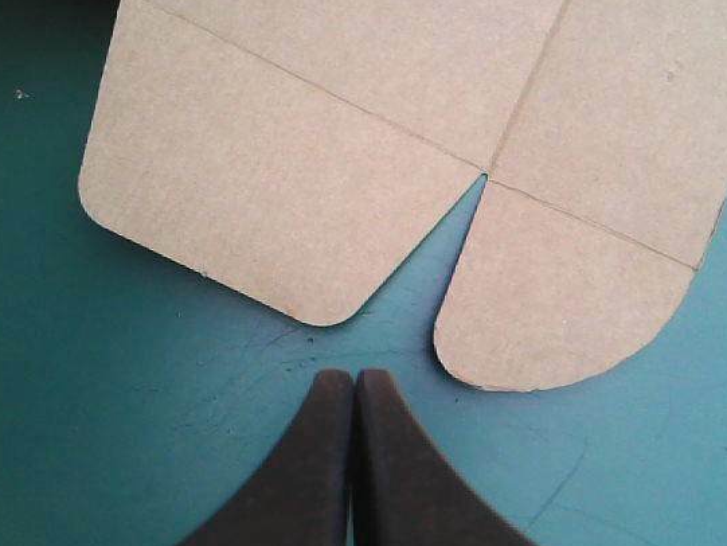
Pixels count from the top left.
> is point (196, 445) further away than 0.35m from cam
(yes/no)
No.
> Guess how far point (430, 351) is from the lens. Tell me briefly.
Maybe 0.284m.
> How far off is point (421, 168) from whoever took this picture? Tell me briefly.
Roughly 0.285m.
> I want to know how far point (621, 108) is from the camera. Tell me briefly.
Estimated at 0.294m.
> Estimate the distance between the camera and point (73, 348). Tell me briefly.
0.279m.
> Less than 0.1m between the lens and point (480, 254)? (yes/no)
No.
